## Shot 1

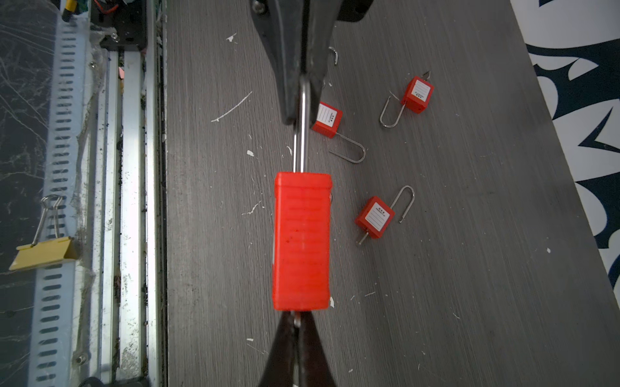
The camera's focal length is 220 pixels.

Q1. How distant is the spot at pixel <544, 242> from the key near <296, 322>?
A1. 20.2 inches

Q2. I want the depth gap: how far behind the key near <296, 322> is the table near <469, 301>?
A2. 9.7 inches

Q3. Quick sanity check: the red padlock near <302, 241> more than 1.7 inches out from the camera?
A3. Yes

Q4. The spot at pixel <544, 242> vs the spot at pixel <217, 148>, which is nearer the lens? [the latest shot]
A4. The spot at pixel <217, 148>

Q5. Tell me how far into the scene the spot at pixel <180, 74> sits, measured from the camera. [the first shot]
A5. 13.2 inches

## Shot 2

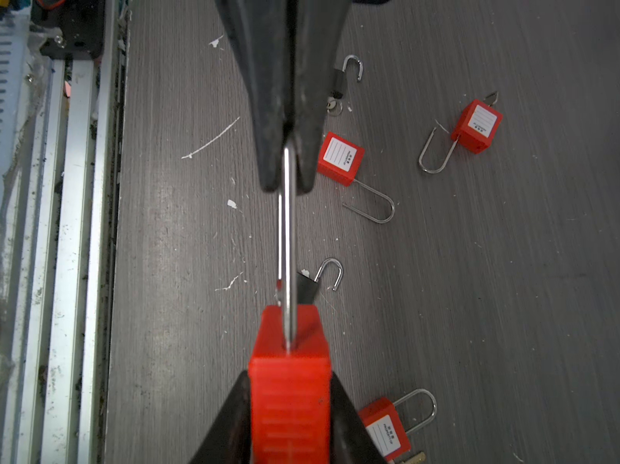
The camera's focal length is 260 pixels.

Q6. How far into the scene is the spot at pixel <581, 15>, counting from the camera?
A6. 16.2 inches

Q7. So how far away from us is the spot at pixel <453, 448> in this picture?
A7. 10.6 inches

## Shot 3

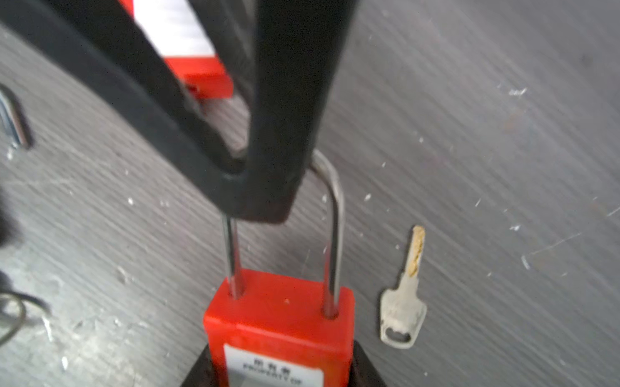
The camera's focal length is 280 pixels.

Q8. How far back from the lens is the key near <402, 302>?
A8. 5.3 inches

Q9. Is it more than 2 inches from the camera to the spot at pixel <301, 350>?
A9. Yes

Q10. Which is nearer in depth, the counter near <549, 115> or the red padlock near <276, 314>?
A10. The red padlock

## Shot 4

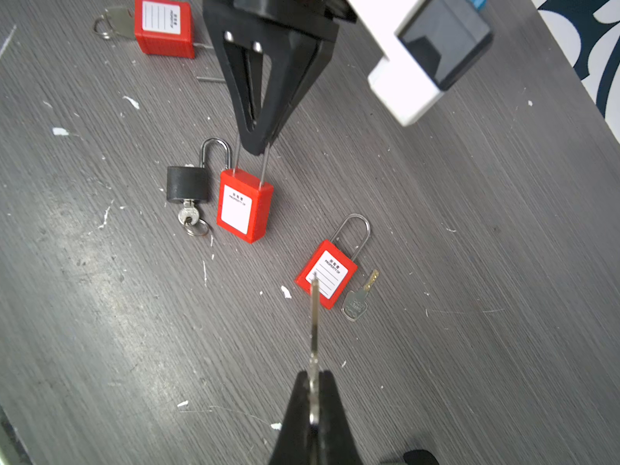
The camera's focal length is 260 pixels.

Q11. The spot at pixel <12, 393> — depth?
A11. 7.6 inches

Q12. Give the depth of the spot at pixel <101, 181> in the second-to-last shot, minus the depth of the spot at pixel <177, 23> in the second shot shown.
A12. -8.0 inches

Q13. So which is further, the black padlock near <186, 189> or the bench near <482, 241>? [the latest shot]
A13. The bench

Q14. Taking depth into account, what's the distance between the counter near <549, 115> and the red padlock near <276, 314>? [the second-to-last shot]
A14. 7.7 inches

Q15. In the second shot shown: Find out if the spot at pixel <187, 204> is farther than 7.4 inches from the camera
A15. Yes

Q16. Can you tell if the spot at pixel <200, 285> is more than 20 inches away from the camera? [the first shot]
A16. No

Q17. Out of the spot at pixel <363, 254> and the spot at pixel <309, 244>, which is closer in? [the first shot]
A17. The spot at pixel <309, 244>

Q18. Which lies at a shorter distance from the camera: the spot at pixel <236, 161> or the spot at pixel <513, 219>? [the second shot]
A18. The spot at pixel <236, 161>

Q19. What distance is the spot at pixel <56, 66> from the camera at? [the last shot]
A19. 9.2 inches

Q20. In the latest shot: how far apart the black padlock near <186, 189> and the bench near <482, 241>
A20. 12.3 inches

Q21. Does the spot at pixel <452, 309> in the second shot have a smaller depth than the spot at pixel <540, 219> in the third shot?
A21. No

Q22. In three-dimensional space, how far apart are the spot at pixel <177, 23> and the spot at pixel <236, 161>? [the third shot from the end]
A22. 7.2 inches

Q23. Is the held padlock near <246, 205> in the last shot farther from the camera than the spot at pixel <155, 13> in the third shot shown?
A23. Yes

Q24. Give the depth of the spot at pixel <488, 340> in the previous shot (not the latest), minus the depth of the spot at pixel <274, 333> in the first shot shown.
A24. -5.2 inches

